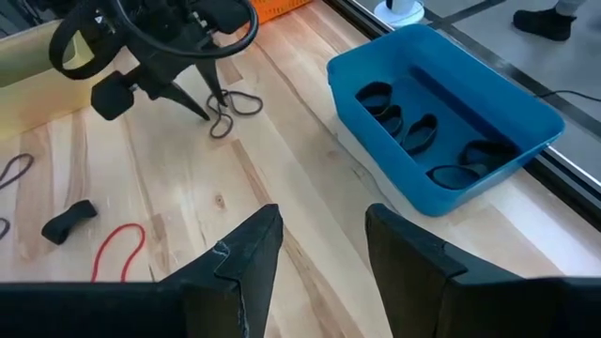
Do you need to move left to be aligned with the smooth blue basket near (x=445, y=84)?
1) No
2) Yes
1) No
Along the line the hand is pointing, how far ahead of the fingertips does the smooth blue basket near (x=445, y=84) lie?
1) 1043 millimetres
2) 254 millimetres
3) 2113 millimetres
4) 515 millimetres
2) 254 millimetres
